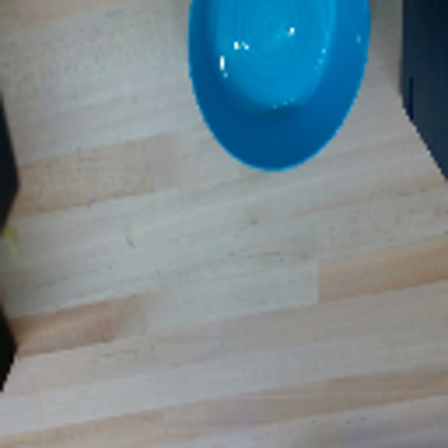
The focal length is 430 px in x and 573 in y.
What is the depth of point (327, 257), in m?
0.38
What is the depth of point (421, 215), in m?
0.36
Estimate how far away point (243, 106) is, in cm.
32.7
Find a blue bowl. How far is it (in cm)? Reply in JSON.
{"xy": [260, 103], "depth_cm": 32.9}
